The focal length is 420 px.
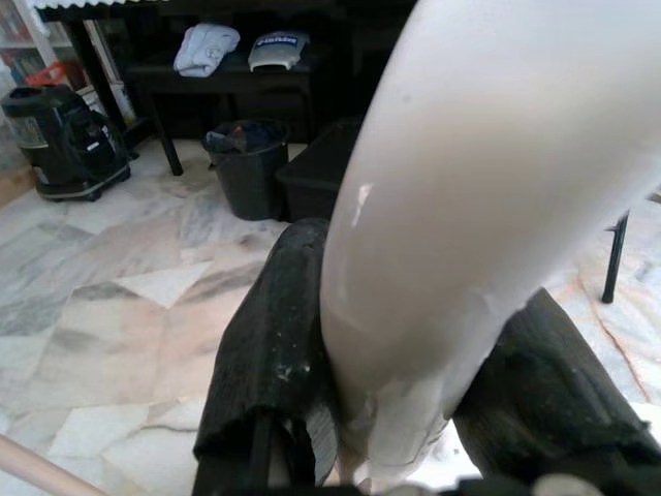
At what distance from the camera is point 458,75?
0.231 feet

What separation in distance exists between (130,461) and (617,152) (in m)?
0.996

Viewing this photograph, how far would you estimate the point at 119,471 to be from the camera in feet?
2.714

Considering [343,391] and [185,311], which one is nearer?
[343,391]

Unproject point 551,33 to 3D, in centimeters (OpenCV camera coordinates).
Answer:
(3.4, -3.2, 6.3)

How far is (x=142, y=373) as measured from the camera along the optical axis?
984 mm

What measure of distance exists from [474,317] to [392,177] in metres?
0.032

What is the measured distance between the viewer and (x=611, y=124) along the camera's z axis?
61 millimetres

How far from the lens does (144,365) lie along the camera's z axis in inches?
39.43

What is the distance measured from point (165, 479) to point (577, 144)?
946mm

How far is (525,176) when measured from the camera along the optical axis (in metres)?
0.068

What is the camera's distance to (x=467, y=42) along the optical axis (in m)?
0.070

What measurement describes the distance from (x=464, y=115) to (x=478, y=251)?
0.94 inches

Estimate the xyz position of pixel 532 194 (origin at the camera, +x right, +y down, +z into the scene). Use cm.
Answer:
(3.3, -0.8, 6.9)

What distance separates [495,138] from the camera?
0.223 ft

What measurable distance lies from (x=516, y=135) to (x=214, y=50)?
150.0cm

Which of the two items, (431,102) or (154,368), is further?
(154,368)

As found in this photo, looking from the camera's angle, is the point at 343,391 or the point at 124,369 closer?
the point at 343,391

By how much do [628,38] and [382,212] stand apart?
46 millimetres

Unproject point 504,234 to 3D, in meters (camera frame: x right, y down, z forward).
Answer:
(0.031, -0.002, 0.073)

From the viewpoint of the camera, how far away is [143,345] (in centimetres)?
104.8
